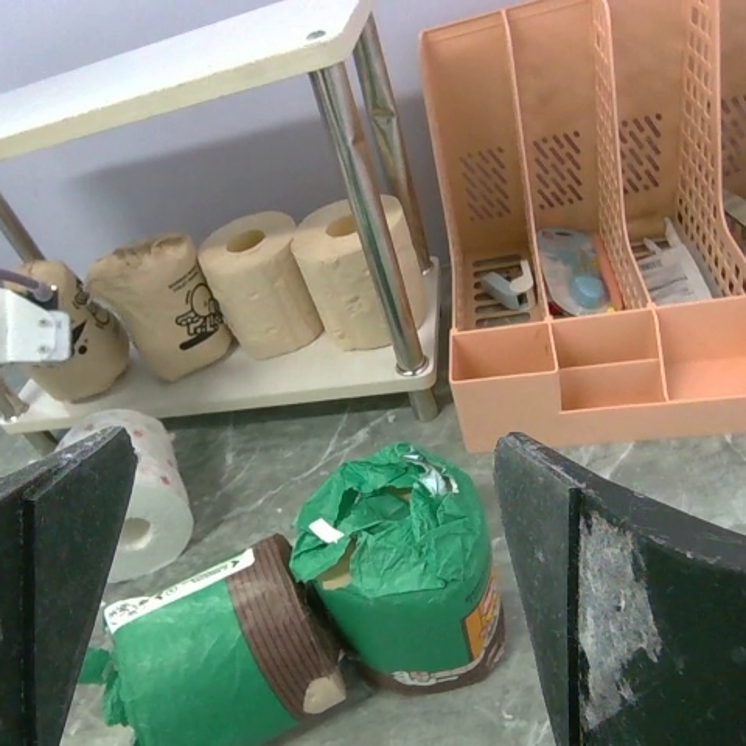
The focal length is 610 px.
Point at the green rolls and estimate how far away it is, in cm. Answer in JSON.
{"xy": [418, 568], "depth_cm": 33.3}
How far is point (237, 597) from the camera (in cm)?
37.4
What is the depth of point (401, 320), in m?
0.515
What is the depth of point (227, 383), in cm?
62.1
